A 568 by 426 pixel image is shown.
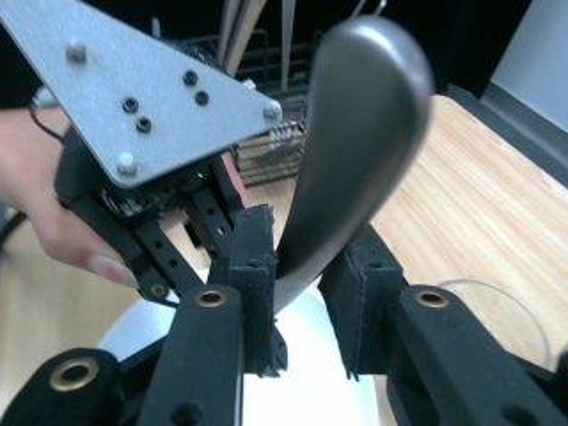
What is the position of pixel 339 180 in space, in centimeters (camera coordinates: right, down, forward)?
(0.9, -0.5, 6.5)

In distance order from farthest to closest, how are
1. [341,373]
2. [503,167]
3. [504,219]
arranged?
1. [503,167]
2. [504,219]
3. [341,373]

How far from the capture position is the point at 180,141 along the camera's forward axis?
0.398ft

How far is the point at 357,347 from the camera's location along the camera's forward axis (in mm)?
81

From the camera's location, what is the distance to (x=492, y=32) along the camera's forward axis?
4.462 ft

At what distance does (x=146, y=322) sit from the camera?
0.969 ft

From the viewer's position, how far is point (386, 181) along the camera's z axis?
6.1 centimetres

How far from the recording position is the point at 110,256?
6.23 inches

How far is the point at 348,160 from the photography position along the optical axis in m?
0.061

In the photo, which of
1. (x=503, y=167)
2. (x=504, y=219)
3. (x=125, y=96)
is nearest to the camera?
(x=125, y=96)

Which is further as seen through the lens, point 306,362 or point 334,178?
point 306,362

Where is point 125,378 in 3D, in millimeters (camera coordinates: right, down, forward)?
(-26, 27, 60)

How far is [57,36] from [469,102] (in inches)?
74.24

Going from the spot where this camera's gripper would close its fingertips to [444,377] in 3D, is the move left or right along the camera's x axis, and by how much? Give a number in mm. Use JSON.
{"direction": "right", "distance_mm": 20}

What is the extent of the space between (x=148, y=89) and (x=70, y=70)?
0.89 inches

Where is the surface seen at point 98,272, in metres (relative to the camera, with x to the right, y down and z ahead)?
(-0.079, 0.025, 0.160)

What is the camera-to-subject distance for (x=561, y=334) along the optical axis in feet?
1.083

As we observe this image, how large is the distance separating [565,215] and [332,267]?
0.441 m

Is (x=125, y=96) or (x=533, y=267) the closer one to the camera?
(x=125, y=96)

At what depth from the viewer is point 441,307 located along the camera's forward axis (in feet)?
0.223

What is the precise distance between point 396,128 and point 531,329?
14.00 inches

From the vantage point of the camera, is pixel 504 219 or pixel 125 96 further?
pixel 504 219

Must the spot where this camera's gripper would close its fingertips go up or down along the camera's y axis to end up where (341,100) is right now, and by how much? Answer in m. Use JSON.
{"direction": "up", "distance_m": 0.024}

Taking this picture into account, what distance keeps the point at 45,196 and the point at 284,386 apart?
0.208m

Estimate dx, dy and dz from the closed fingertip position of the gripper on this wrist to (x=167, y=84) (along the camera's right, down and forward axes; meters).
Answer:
(-0.040, -0.050, 0.009)

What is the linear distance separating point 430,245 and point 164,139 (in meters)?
0.330

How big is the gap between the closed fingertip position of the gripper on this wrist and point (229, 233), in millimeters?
74
